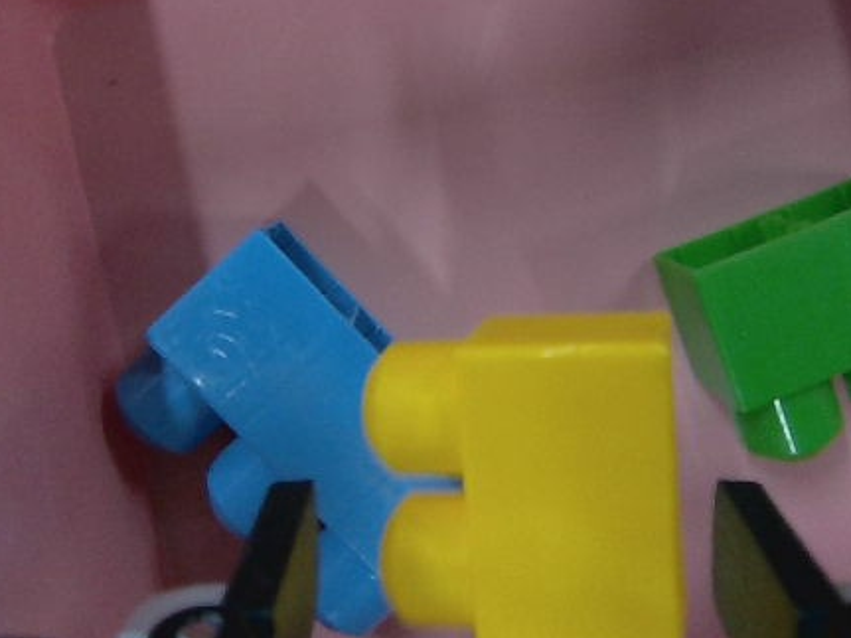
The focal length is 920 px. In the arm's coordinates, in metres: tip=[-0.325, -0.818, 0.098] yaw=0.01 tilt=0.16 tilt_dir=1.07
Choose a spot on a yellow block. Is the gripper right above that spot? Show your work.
Yellow block: at (553, 558)
Where the gripper would land: (526, 515)
Error right in the image ≈ 0.003 m
Error up in the image ≈ -0.002 m
Image right, in the arm's axes = (cos(yaw), sin(yaw)) = (cos(0.01), sin(0.01)) = (1.000, 0.010)
Image up, in the arm's axes = (-sin(yaw), cos(yaw)) = (-0.010, 1.000)
Move = error right × image right + error up × image up = 0.003 × (1.000, 0.010) + (-0.002) × (-0.010, 1.000) = (0.003, -0.002) m
Goal = tip + move = (-0.325, -0.818) + (0.003, -0.002) = (-0.322, -0.820) m
Length of the move = √(0.003² + (-0.002)²) = 0.004 m
Lined up (within 0.02 m)? 0.004 < 0.02, so yes
